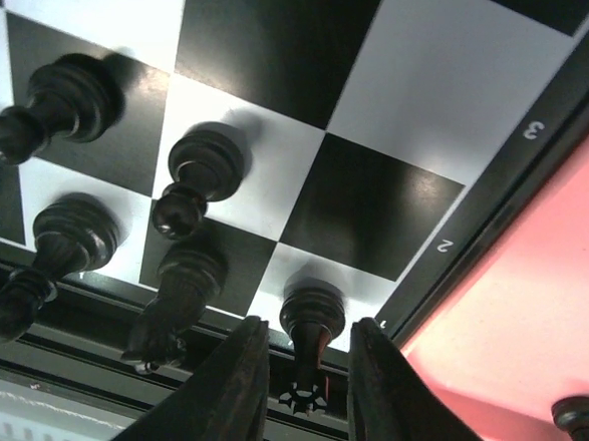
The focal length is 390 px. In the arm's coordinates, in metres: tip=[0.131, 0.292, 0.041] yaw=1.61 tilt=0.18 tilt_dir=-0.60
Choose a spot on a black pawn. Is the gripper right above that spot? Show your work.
Black pawn: at (74, 97)
Going straight down, the gripper lands at: (312, 338)
Gap right in the picture ≈ -0.046 m
Gap up in the picture ≈ 0.057 m
Picture right, in the arm's axes = (cos(yaw), sin(yaw)) = (cos(1.61), sin(1.61)) = (-0.039, 0.999)
Picture up, in the arm's axes = (-sin(yaw), cos(yaw)) = (-0.999, -0.039)
Move = gap right × picture right + gap up × picture up = -0.046 × (-0.039, 0.999) + 0.057 × (-0.999, -0.039) = (-0.055, -0.048) m
Goal = tip + move = (0.131, 0.292) + (-0.055, -0.048) = (0.076, 0.244) m
Length of the move = √((-0.055)² + (-0.048)²) = 0.073 m
Lined up (within 0.02 m)? 0.073 ≥ 0.02, so no
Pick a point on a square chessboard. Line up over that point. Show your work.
Square chessboard: at (375, 80)
Going straight down, the gripper lands at: (312, 338)
Gap right in the picture ≈ 0.009 m
Gap up in the picture ≈ 0.059 m
Picture right, in the arm's axes = (cos(yaw), sin(yaw)) = (cos(1.61), sin(1.61)) = (-0.039, 0.999)
Picture up, in the arm's axes = (-sin(yaw), cos(yaw)) = (-0.999, -0.039)
Move = gap right × picture right + gap up × picture up = 0.009 × (-0.039, 0.999) + 0.059 × (-0.999, -0.039) = (-0.059, 0.007) m
Goal = tip + move = (0.131, 0.292) + (-0.059, 0.007) = (0.072, 0.299) m
Length of the move = √((-0.059)² + 0.007²) = 0.059 m
Lined up to begin with (within 0.02 m)? 0.059 ≥ 0.02, so no
